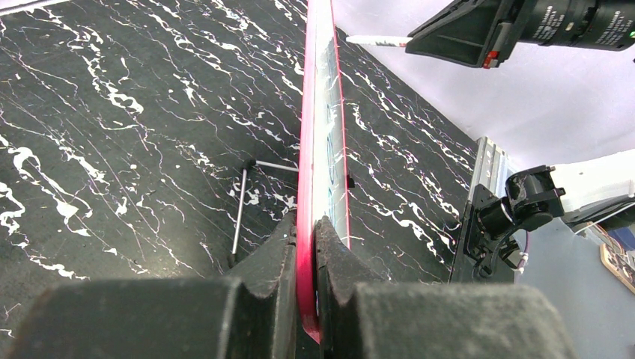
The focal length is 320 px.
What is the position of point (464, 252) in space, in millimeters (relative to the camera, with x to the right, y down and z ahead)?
(264, 120, 556)

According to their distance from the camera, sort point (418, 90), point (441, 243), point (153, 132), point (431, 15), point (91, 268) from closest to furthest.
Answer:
point (91, 268) → point (153, 132) → point (441, 243) → point (431, 15) → point (418, 90)

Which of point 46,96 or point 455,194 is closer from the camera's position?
point 46,96

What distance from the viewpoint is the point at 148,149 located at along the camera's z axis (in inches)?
15.42

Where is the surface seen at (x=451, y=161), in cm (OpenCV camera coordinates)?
(30.1, -4.7, 69.1)

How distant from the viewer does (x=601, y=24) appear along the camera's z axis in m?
0.295

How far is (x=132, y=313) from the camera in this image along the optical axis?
0.101ft

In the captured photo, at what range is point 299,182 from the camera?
0.434 ft

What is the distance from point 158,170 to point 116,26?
24.7 centimetres

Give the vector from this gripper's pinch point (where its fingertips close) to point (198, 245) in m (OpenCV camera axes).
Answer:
(-0.124, 0.053, 0.211)

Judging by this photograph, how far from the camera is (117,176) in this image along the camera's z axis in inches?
14.10

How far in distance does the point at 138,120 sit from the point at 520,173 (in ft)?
1.941

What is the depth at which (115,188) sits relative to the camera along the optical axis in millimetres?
350

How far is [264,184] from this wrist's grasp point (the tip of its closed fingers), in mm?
300

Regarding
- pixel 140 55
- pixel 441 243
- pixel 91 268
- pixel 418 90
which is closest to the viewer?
pixel 91 268

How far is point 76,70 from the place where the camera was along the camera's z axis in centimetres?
40.0

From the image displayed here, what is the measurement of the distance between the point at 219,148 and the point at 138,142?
0.099m

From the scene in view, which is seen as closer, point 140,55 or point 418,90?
point 140,55

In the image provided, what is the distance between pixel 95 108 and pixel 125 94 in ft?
0.141

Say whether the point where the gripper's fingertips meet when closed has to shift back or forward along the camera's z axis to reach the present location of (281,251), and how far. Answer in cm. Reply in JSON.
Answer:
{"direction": "back", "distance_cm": 5.4}

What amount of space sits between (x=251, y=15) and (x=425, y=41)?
40.7 cm

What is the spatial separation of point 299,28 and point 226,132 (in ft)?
1.157

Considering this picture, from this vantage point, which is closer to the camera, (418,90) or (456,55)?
(456,55)

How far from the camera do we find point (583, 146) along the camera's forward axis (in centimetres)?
71.8

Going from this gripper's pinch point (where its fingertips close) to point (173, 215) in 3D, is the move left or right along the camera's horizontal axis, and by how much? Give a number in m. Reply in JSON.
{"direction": "left", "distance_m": 0.154}

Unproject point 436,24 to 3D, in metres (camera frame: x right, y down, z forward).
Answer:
(0.132, -0.167, 0.337)

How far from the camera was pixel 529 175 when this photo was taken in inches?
20.83
